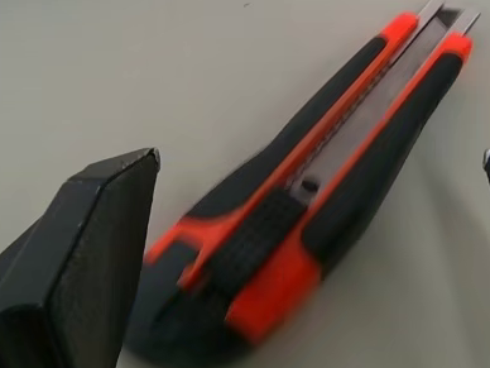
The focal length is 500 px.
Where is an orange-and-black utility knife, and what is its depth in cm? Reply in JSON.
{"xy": [260, 240], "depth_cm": 11.8}
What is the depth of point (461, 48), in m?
0.16
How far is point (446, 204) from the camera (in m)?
0.14
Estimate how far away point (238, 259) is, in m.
0.12
